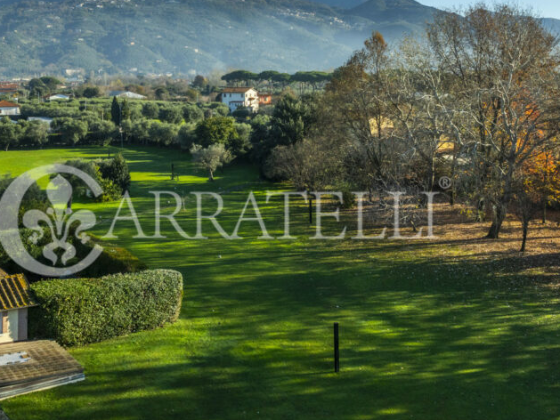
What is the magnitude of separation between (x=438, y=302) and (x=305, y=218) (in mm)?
16915

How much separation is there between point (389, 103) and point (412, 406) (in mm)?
24355

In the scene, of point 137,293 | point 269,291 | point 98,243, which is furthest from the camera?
point 98,243

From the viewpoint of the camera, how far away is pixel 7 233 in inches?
905

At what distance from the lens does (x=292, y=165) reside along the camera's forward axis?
44.5m

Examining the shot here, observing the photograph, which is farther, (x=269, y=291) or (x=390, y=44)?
(x=390, y=44)

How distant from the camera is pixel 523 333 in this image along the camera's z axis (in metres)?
16.1

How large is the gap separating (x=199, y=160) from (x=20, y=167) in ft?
59.4

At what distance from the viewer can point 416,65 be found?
32549mm

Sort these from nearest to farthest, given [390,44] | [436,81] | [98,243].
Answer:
[98,243]
[436,81]
[390,44]

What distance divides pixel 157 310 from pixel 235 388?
4.57 metres

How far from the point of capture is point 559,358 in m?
14.5

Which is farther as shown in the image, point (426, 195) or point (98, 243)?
point (426, 195)

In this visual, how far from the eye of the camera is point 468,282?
68.6ft

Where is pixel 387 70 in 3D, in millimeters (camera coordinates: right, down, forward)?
(6189, -8084, 34960)

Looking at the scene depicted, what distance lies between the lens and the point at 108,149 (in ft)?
227

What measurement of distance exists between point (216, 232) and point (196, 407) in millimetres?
19434

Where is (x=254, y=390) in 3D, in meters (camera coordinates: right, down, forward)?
(-0.59, 4.07, 12.83)

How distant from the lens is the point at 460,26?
31.0 metres

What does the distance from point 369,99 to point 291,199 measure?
10513mm

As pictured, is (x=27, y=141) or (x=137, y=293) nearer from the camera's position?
(x=137, y=293)

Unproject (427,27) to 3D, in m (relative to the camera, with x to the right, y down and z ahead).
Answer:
(7.86, -9.81, 32.62)

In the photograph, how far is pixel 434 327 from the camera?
55.1ft
